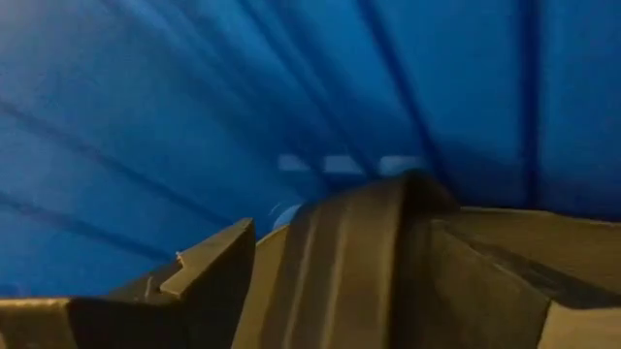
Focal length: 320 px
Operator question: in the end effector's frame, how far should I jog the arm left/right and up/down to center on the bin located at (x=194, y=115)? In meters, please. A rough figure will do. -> You'd move 0.06 m left and 0.03 m up.
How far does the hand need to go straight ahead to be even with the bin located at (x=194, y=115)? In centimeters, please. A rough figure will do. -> About 5 cm.
